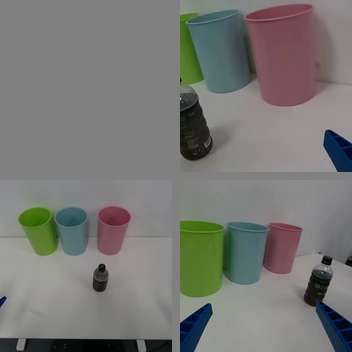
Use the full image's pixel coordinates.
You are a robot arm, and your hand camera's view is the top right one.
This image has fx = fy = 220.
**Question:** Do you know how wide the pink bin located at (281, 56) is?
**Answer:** about 0.153 metres

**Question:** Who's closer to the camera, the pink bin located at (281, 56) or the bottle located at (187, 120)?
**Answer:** the bottle

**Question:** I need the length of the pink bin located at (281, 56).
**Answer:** about 0.265 metres

